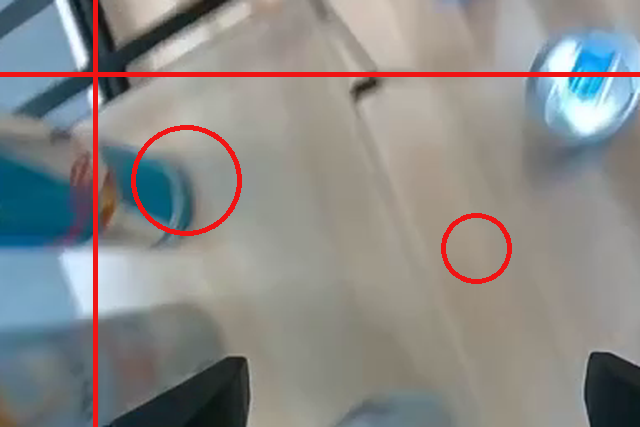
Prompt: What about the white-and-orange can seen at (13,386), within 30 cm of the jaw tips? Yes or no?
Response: yes

